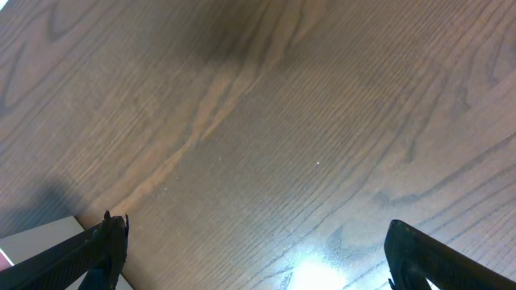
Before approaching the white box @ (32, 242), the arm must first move 9.6 inches to the left and 5.7 inches down.
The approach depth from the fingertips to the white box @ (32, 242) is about 5.5 inches.
